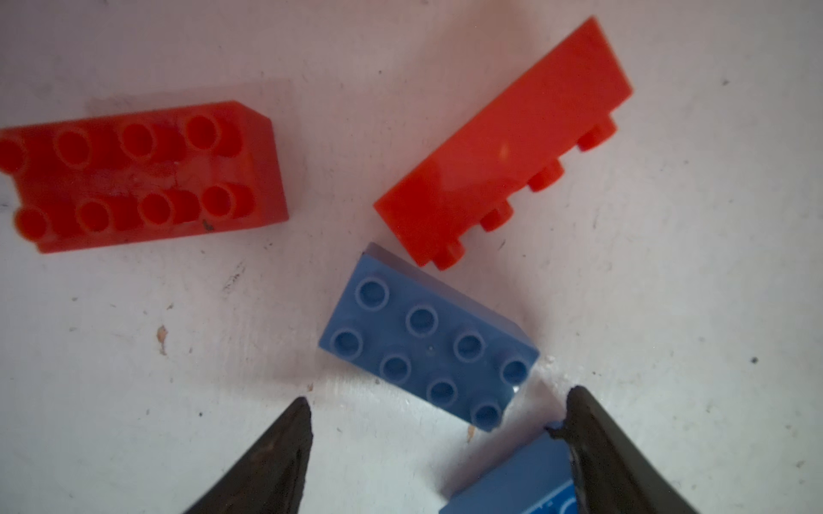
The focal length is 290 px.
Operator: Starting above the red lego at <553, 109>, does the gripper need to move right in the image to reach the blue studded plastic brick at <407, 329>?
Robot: No.
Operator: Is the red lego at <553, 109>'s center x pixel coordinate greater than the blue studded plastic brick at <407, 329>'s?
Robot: Yes.
